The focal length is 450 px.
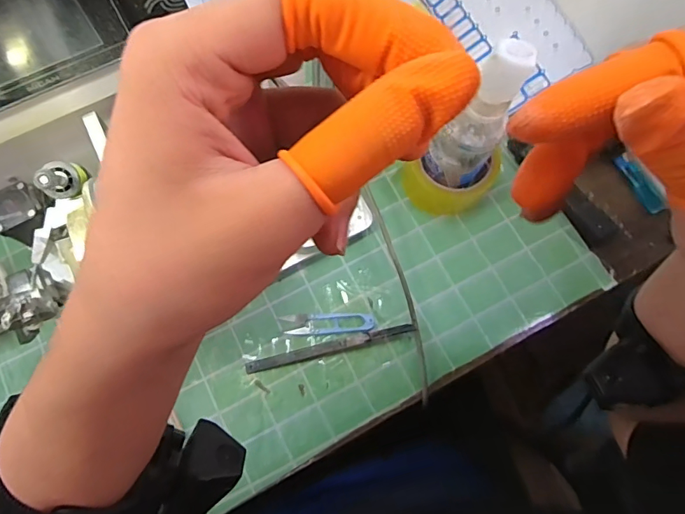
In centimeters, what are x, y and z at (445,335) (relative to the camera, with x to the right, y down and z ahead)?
(10.9, 8.5, 49.1)

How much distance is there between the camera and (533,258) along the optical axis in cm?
52.3

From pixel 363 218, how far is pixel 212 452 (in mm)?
332

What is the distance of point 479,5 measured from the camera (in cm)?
57.0

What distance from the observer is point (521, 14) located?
560 millimetres

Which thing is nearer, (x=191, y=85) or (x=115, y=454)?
(x=191, y=85)

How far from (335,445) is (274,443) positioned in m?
0.06

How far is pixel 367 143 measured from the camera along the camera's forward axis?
11.4cm

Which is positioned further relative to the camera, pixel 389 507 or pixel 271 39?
pixel 389 507

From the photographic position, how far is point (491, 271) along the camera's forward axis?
51.6cm

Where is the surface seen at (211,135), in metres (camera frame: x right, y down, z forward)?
(-0.036, -0.033, 0.120)

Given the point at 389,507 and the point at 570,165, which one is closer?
the point at 570,165

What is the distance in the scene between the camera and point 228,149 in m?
0.12

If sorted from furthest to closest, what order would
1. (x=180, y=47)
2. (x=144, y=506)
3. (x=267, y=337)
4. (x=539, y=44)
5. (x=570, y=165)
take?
(x=539, y=44)
(x=267, y=337)
(x=144, y=506)
(x=570, y=165)
(x=180, y=47)

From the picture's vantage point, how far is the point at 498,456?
0.63 m

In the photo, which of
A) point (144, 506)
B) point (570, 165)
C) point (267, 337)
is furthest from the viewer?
point (267, 337)

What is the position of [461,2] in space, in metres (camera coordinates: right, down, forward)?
(0.148, -0.322, 0.580)

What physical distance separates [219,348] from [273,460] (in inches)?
4.97

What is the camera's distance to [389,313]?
49.5cm

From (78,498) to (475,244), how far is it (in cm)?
45.0

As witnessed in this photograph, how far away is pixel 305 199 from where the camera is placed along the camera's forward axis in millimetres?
113

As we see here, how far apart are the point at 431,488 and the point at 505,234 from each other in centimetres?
33.8

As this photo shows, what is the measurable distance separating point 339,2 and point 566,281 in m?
0.48
